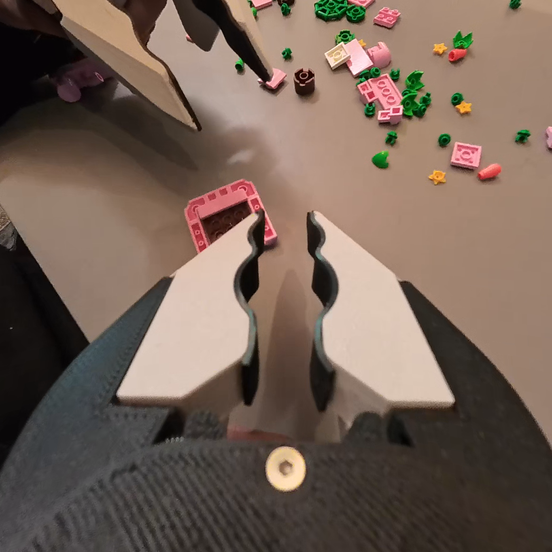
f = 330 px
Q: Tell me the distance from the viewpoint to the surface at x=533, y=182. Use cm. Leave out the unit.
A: 19.0
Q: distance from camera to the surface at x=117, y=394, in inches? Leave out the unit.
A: 2.7
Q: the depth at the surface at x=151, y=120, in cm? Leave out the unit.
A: 24.8
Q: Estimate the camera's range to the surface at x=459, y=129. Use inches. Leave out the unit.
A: 8.2
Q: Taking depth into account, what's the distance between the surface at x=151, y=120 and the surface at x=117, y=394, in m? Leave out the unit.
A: 0.242
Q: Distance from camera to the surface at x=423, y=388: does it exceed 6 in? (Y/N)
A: N
